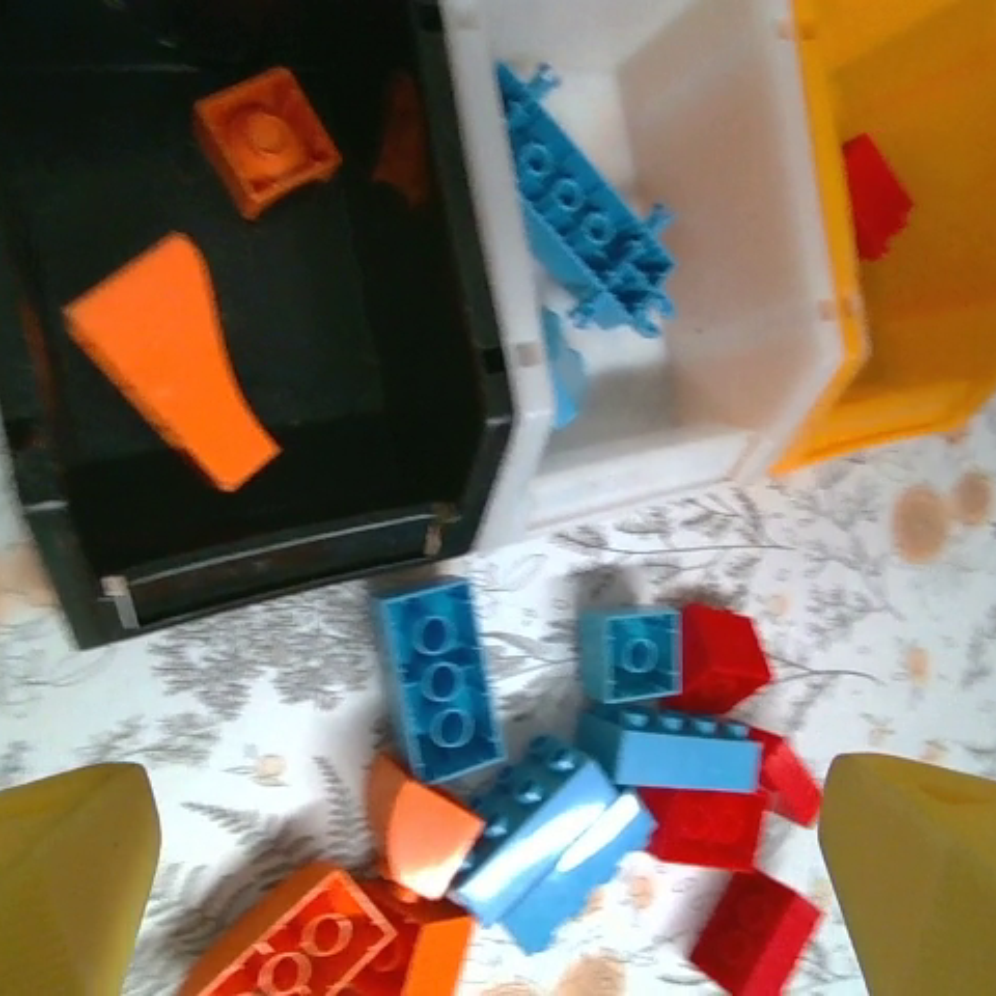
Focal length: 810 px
Query: On which side of the black bin at [353, 291] do the gripper's jaws appear in the photo, left or right?
Result: Right
Query: Pretend the robot grabs the black bin at [353, 291] and brings it to the white bin at [681, 94]. Does the gripper carry it left or right in the frame?
Result: Right
Query: Can you tell me which way the gripper should slide sideways to line up with the curved orange brick at [150, 330]?
Result: Left
Query: Does a forward move of 0.4 m leave the gripper's fingertips short of the white bin at [681, 94]? (yes/no)
Result: No
Query: Say right or left: where is the blue brick at [447, 725] relative to the gripper jaws in the photo?
Result: Left
Query: What's the vertical direction in the image for the gripper to approach the white bin at [681, 94]?
Result: Up
Query: gripper needs to close in on the curved orange brick at [150, 330] — up or down in the frame?
Result: Up
